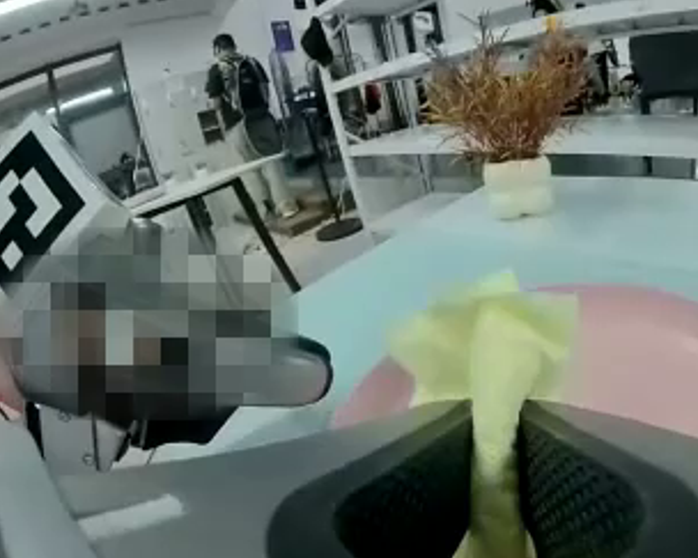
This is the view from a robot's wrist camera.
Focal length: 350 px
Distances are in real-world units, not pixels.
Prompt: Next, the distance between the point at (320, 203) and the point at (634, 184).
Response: Approx. 302.5 centimetres

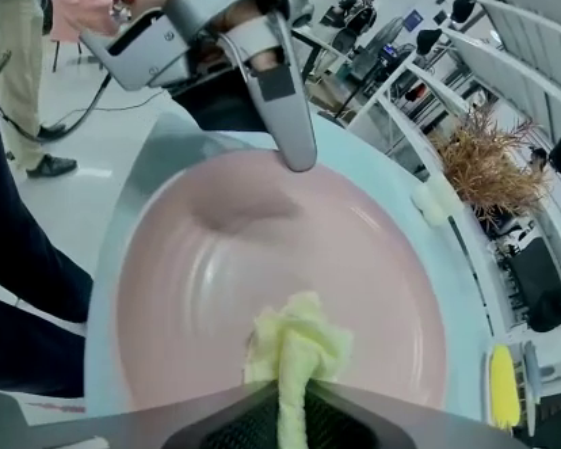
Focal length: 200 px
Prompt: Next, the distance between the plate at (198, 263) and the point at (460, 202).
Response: Approx. 43.1 centimetres

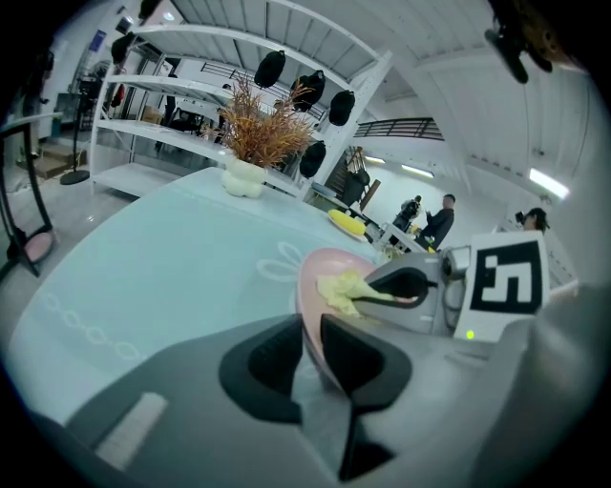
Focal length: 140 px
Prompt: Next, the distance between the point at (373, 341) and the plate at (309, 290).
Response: Approx. 10.8 centimetres

